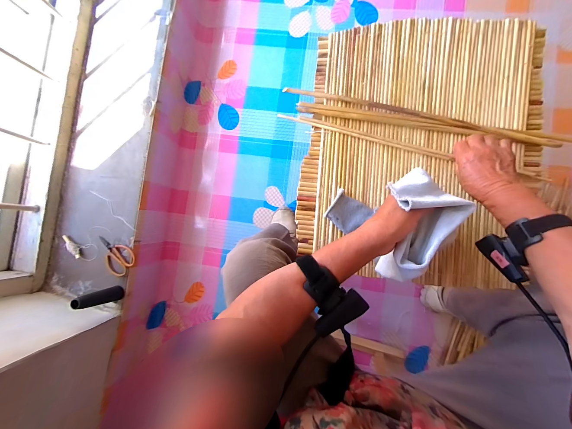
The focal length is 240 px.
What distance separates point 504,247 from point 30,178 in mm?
998

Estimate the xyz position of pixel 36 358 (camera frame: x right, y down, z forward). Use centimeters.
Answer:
(-46.5, 26.9, 45.3)

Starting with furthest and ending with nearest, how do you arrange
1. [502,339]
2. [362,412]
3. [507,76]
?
[507,76] → [502,339] → [362,412]

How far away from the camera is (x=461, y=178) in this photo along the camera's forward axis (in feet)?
1.325

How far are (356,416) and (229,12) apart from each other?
1.053m

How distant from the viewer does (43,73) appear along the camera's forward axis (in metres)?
0.578

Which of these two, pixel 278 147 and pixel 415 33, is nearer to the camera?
pixel 415 33

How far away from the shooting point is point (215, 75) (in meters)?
0.789

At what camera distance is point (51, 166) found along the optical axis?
0.675m

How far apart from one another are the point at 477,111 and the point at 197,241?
2.755ft

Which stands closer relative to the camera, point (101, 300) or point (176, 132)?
point (101, 300)

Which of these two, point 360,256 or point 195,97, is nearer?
point 360,256

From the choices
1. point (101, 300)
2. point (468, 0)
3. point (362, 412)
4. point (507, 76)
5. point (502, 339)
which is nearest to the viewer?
point (362, 412)

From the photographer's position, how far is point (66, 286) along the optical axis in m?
0.693

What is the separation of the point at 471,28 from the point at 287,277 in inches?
22.59

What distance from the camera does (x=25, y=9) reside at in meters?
0.562

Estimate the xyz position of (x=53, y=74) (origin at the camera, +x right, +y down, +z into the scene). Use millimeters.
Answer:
(-565, -341, 591)

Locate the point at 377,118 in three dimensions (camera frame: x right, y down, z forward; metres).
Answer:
(0.180, -0.188, 0.477)

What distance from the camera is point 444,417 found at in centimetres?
32.6

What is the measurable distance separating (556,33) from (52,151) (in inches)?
57.71

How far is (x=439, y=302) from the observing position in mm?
624

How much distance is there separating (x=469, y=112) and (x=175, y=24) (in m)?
0.756

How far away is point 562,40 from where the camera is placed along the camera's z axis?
698 mm
